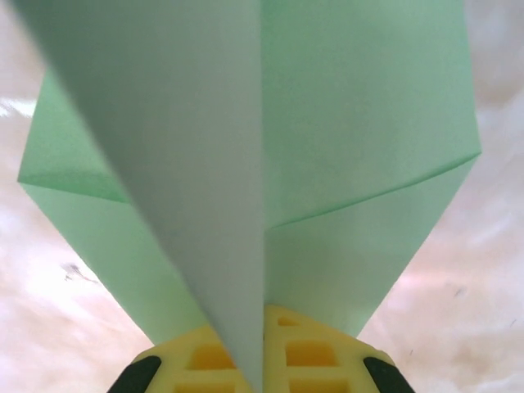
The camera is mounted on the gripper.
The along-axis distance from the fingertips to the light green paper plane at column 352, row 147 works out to 37 mm.
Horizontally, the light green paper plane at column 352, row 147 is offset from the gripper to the right.
